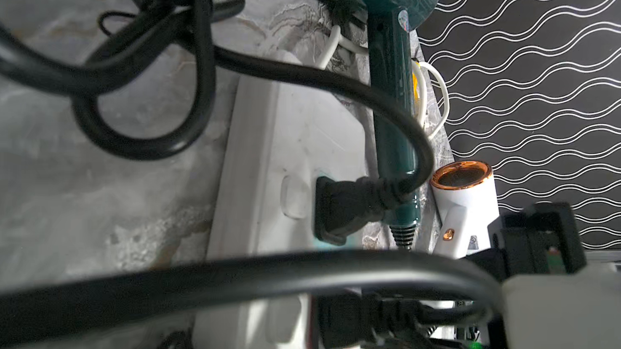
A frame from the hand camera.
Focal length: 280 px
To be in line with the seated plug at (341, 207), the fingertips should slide 0.02 metres to the right.
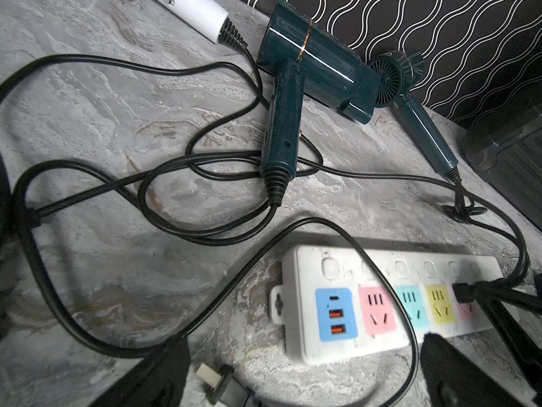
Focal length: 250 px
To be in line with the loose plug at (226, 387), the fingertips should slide 0.05 metres to the left.
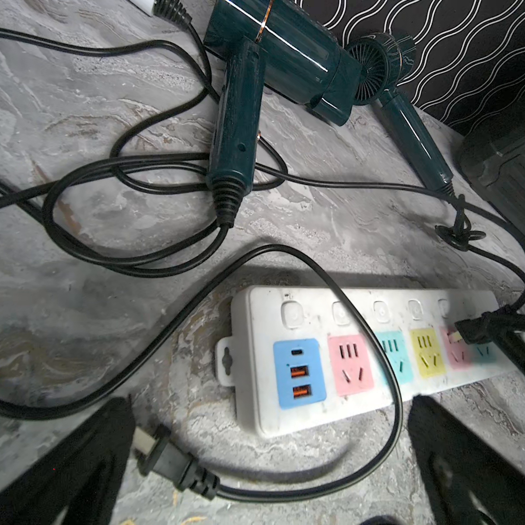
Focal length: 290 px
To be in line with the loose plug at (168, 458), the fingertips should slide 0.05 metres to the left.
